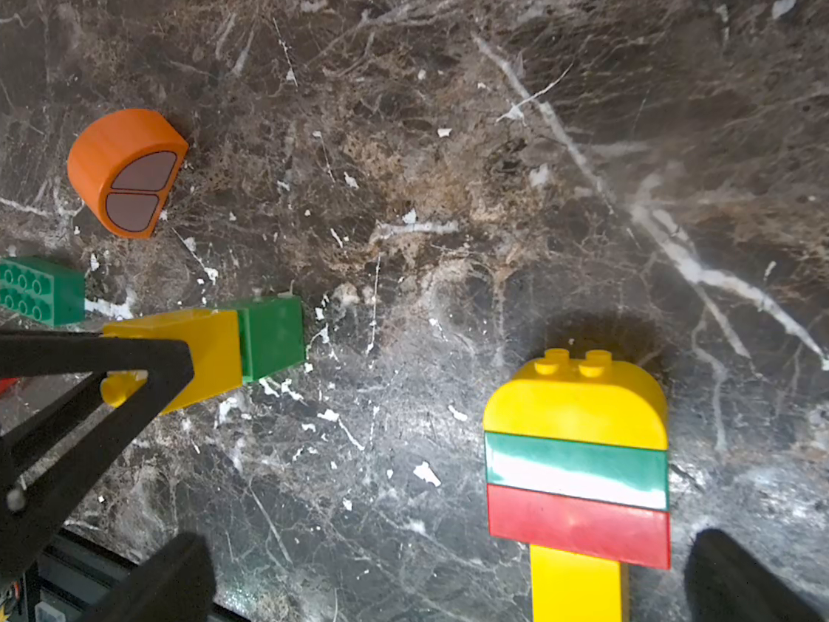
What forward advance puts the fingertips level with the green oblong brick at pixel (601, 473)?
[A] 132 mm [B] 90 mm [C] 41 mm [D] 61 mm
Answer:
[D]
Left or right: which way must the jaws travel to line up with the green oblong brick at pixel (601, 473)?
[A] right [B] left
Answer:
[A]
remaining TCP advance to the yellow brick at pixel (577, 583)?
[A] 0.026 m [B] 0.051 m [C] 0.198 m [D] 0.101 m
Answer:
[B]
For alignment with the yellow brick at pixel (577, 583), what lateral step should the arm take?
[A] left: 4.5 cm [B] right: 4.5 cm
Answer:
[B]
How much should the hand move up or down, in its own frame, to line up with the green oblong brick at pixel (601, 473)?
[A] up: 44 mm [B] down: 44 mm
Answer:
[B]
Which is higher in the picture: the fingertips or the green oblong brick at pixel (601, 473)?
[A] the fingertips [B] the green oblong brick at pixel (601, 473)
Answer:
[B]
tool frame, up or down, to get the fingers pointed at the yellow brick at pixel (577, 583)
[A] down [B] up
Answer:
[A]
